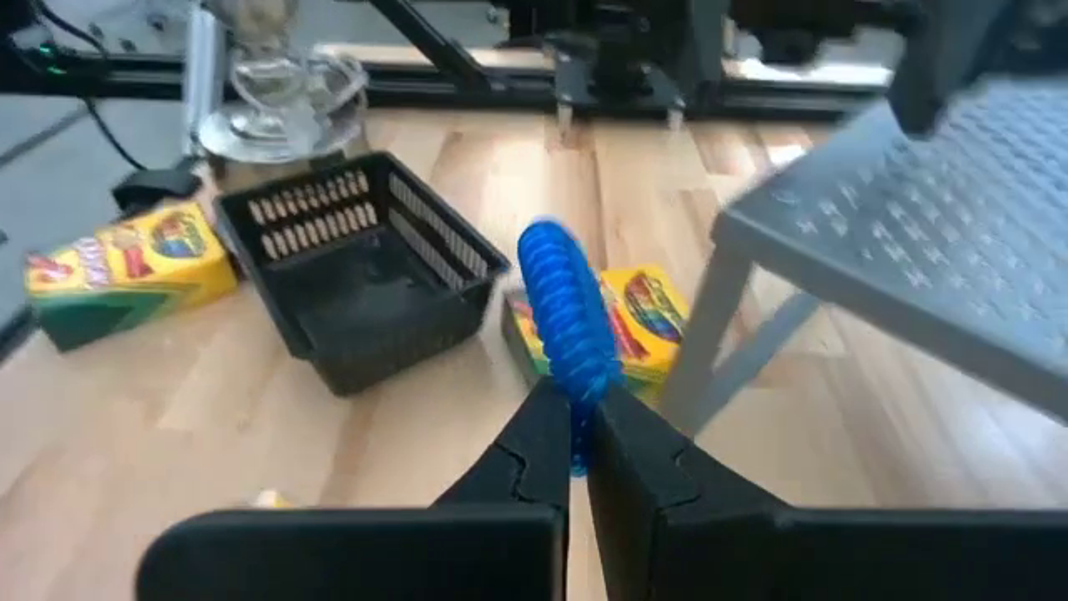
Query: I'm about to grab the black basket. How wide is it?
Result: 0.112 metres.
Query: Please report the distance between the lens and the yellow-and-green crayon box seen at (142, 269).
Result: 0.309 metres.
